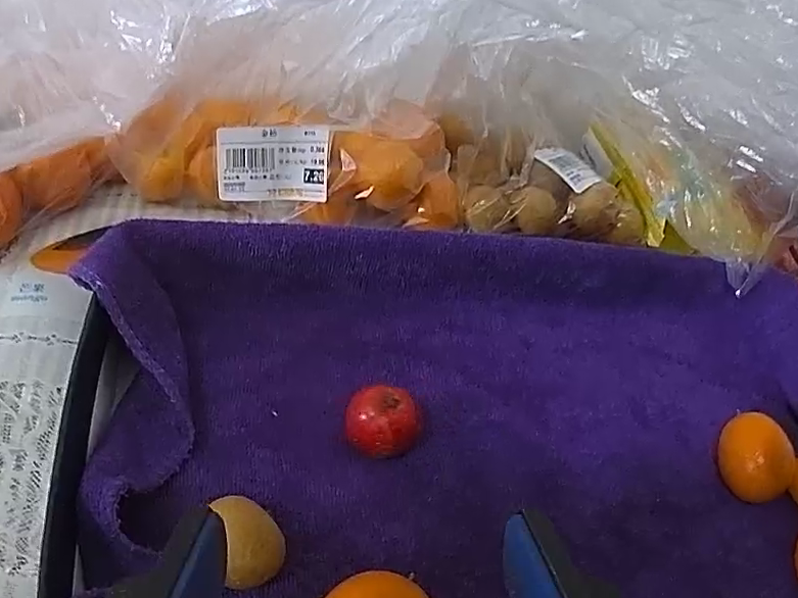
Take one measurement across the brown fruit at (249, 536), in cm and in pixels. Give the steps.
Real size ≈ 2.4 cm
Endpoints: (241, 497), (260, 586)
Size in pixels = √((260 - 241)² + (586 - 497)²) = 91 px
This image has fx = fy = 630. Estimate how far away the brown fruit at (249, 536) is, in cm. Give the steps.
Depth = focal length · real size / size in pixels = 630 · 2.4 / 91 = 16.6 cm
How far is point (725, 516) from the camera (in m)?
0.209
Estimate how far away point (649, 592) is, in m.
0.183
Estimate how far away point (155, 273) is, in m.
0.225
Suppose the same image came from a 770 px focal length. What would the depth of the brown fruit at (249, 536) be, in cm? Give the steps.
Depth = focal length · real size / size in pixels = 770 · 2.4 / 91 = 20.3 cm
